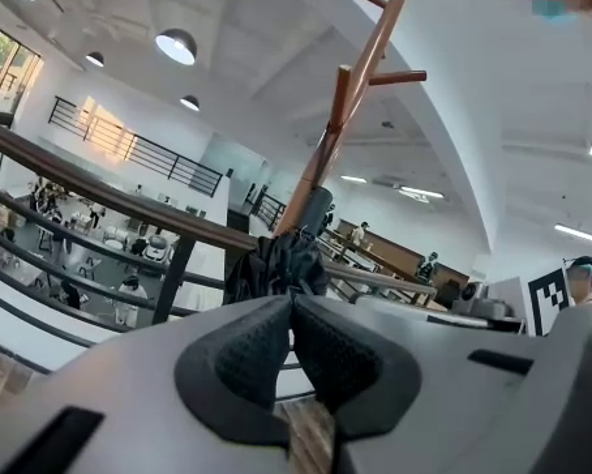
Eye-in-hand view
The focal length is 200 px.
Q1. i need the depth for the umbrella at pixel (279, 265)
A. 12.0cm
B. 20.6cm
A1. B

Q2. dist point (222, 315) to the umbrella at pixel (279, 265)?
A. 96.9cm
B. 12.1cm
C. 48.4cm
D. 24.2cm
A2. B

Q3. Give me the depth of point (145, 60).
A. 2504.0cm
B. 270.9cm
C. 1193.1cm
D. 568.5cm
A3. B

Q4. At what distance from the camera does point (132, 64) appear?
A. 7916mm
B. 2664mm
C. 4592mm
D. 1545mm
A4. B

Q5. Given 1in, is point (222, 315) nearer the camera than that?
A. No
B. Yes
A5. A

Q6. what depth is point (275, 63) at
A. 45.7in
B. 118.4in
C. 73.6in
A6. B

